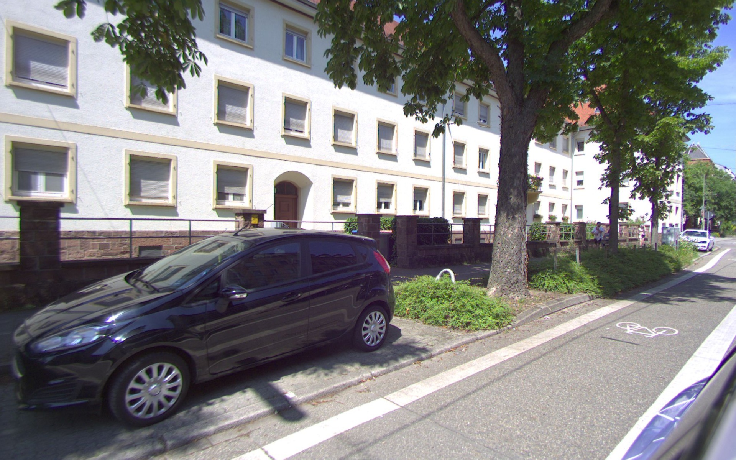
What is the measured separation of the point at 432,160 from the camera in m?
21.9

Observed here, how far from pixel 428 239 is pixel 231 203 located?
751 centimetres

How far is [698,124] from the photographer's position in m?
16.2

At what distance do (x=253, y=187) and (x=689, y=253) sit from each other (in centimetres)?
1904

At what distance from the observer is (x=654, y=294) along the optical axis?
869 cm

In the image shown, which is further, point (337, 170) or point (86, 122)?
point (337, 170)

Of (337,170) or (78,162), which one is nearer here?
(78,162)

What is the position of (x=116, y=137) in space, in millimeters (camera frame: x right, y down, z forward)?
(-7690, -2657, 11860)

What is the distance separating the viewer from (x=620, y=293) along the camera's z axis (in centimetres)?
886

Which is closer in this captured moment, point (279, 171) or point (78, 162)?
point (78, 162)

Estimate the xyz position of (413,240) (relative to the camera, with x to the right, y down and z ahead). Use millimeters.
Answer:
(1585, 439, 11962)

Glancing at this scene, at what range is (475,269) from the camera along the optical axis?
11.8 meters

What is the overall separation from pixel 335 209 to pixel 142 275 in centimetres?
1379

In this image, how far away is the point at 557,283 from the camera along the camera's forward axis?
8325mm

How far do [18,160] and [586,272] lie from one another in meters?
15.0

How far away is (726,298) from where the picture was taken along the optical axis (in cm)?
806

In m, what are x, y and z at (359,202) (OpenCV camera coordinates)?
(-0.19, -1.05, 18.39)

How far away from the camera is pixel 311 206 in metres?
16.6

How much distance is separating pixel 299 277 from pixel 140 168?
32.8 feet

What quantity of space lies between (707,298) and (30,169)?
17.2m

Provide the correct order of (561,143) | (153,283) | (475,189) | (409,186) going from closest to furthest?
(153,283)
(409,186)
(475,189)
(561,143)

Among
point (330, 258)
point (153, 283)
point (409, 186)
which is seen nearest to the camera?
point (153, 283)

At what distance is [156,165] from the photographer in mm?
12746
